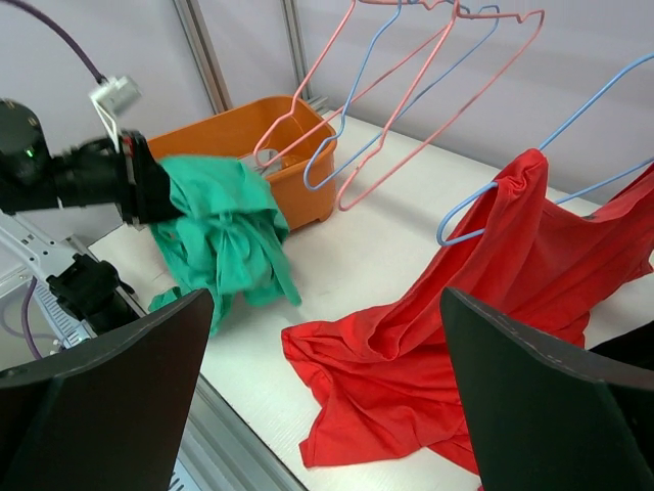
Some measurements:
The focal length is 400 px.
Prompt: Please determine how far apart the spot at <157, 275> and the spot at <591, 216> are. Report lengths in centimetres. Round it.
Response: 71 cm

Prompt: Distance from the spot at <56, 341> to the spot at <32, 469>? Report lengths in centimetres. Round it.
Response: 77 cm

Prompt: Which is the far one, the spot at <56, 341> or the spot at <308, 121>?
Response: the spot at <308, 121>

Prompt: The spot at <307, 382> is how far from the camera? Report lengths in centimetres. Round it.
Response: 58 cm

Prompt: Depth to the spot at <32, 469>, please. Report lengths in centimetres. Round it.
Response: 6 cm

